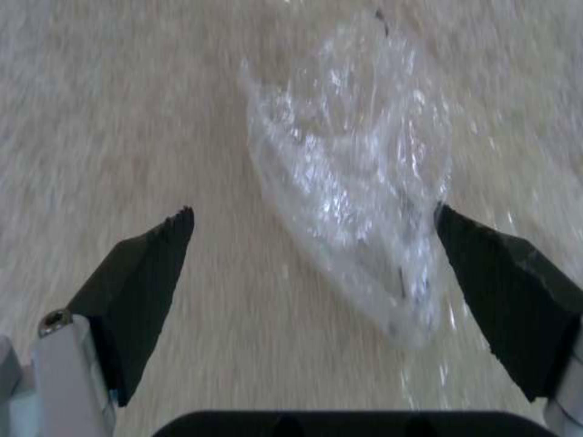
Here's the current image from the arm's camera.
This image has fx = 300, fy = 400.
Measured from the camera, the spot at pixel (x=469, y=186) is 8.3in away.
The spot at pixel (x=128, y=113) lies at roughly 7.3in from the camera.
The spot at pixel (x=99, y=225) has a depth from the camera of 6.8in.
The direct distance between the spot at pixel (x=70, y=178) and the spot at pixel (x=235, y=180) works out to 3.8in.
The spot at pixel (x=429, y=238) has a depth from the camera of 7.9in.
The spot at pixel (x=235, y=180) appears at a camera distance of 7.4in.
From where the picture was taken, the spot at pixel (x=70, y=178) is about 6.9in away.
